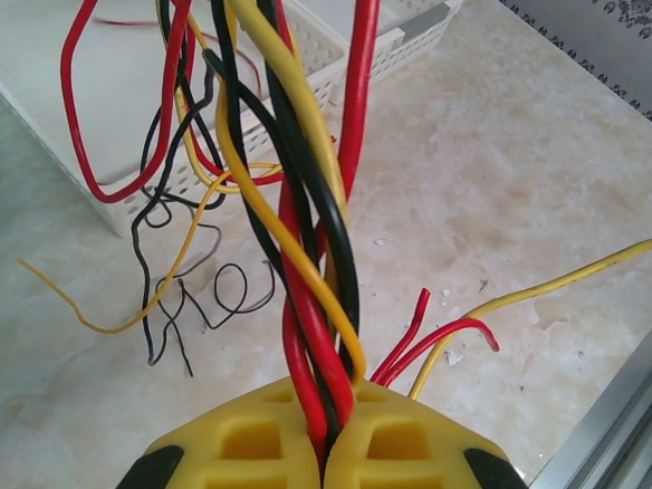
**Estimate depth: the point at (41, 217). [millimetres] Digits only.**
345

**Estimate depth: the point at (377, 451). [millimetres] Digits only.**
73

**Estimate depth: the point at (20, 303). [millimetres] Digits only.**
311

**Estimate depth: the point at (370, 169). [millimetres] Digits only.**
438

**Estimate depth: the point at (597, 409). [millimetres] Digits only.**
361

